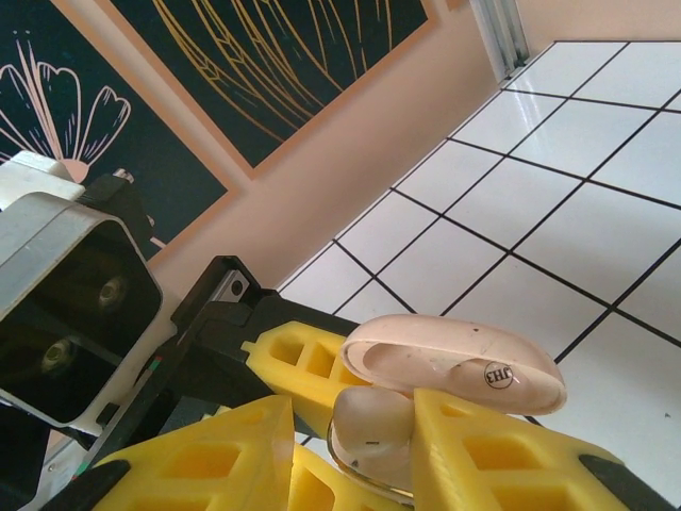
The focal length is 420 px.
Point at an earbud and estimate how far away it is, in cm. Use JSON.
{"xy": [375, 431], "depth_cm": 8.4}
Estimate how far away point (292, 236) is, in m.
0.599
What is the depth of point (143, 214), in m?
0.123
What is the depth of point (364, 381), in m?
0.124
